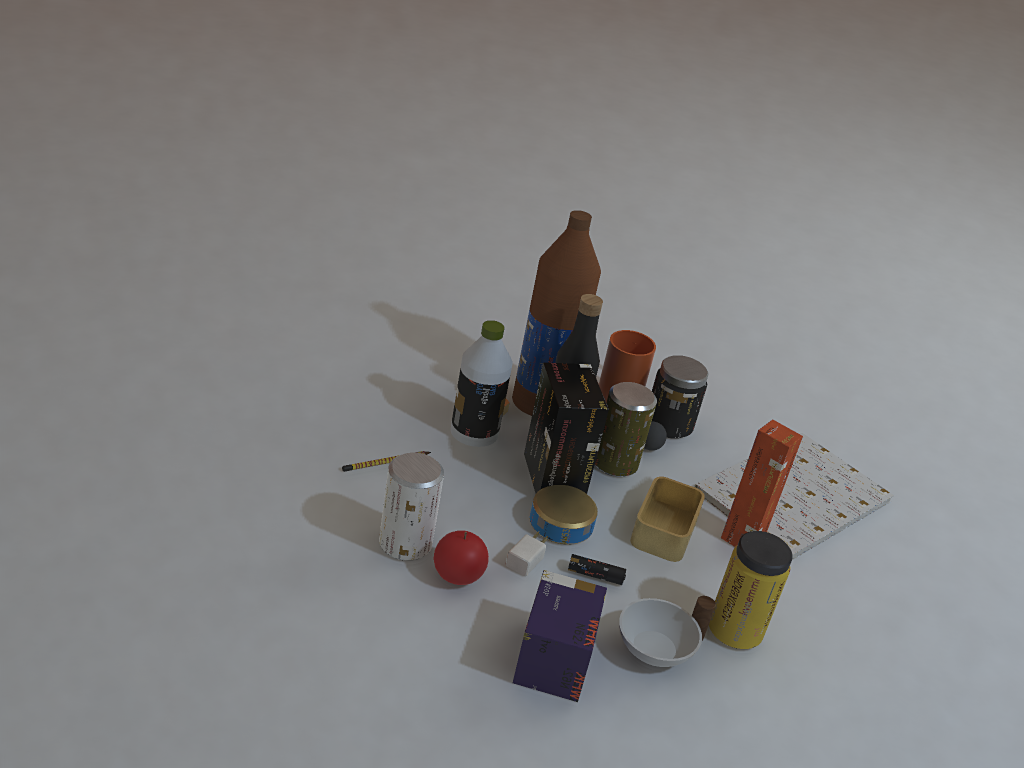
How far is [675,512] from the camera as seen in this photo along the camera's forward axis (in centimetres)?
157.1

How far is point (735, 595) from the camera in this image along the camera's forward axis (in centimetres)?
133.9

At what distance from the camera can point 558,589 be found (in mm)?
1297

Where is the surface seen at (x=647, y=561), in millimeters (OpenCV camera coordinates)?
(173, 227, 1484)

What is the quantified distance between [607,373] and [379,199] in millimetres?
722

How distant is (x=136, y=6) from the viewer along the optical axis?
2.891m

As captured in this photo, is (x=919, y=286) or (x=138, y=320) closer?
(x=138, y=320)

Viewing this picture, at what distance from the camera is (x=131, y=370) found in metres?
1.642

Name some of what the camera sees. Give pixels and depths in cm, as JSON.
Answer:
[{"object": "box", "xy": [565, 426], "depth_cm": 148.1}, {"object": "tray", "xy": [667, 519], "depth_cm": 155.6}]

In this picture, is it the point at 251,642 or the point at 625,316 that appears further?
the point at 625,316

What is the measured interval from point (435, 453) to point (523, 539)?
0.720ft

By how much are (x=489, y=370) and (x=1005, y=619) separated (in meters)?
0.746

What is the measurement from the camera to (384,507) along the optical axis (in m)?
1.390

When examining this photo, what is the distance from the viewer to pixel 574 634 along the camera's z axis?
124.4cm

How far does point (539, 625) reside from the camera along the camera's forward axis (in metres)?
1.247

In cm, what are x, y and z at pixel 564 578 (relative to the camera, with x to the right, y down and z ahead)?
(5.9, 22.0, 131.3)

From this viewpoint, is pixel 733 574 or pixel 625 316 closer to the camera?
pixel 733 574

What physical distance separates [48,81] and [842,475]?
5.894ft
